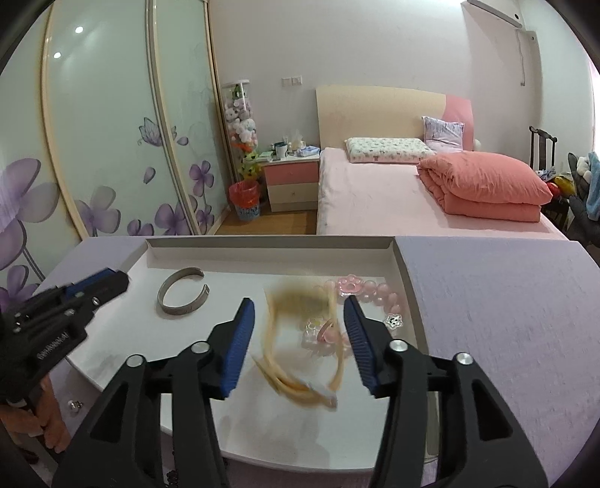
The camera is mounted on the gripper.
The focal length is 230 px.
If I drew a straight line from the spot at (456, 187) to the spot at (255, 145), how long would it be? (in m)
1.68 m
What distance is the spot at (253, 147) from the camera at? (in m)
1.90 m
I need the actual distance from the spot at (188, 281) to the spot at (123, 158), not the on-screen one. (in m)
1.12 m
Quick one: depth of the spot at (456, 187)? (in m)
0.80 m
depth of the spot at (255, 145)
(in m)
1.93 m
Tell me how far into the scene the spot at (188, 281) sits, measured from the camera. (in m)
0.25 m
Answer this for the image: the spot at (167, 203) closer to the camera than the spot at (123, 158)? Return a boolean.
False
